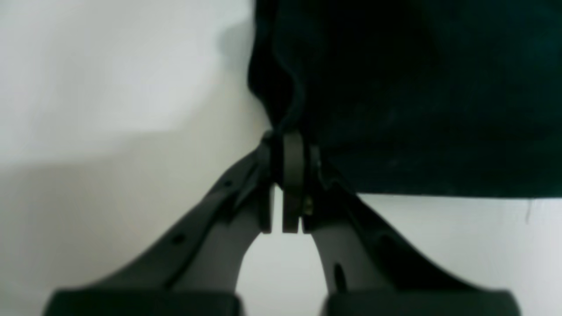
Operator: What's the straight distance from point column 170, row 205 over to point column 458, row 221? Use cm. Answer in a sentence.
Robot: Point column 458, row 221 lies at a distance from point column 170, row 205 of about 16.7 cm.
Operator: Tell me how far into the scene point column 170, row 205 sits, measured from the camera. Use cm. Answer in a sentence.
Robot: Point column 170, row 205 lies at roughly 12.6 cm from the camera.
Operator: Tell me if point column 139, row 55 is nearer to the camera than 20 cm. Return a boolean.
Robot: true
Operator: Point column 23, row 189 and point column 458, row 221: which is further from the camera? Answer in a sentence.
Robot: Of point column 23, row 189 and point column 458, row 221, the more distant from the viewpoint is point column 458, row 221.
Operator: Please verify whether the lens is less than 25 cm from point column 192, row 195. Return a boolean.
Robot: true
